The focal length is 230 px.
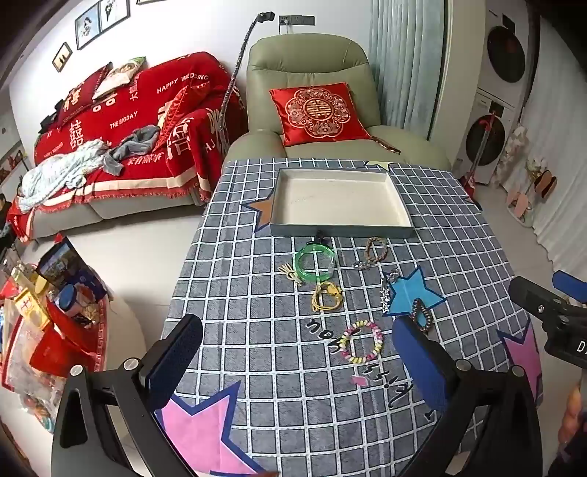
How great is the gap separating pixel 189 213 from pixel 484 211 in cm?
224.5

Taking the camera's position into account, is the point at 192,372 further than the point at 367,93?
No

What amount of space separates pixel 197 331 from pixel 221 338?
10.19 inches

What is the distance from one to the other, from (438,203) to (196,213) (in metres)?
1.29

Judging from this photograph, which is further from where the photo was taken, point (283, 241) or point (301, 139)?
point (301, 139)

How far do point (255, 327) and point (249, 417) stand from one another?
0.14 meters

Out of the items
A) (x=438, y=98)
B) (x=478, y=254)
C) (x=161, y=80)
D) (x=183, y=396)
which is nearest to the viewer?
(x=183, y=396)

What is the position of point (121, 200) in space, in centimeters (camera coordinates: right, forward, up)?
(-106.1, 105.6, 30.5)

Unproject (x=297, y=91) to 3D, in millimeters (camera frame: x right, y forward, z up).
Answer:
(8, 939, 807)

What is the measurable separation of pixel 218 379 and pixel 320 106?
112.3cm

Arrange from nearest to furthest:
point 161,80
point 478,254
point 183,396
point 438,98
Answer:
point 183,396 < point 478,254 < point 438,98 < point 161,80

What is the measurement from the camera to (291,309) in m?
0.36

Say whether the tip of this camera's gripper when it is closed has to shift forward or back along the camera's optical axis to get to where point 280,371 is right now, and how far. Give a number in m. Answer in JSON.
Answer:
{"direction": "forward", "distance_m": 0.162}

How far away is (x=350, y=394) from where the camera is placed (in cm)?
26.6

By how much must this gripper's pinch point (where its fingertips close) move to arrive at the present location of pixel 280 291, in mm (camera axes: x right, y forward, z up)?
(-26, 246, -34)

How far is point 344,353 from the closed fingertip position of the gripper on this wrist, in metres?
0.22

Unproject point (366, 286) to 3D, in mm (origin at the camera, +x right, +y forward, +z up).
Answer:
(122, 377, -62)

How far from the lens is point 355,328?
1.064 ft

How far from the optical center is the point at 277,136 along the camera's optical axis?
103.1 centimetres

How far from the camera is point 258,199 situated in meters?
0.53

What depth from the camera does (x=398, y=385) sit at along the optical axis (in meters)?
0.27

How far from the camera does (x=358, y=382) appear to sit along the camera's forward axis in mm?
275

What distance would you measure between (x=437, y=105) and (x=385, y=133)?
14.88 inches

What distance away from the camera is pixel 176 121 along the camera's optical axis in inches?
35.32

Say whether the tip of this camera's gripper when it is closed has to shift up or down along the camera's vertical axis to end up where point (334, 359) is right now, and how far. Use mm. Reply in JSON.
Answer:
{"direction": "down", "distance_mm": 124}

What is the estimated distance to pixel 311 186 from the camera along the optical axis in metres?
0.55
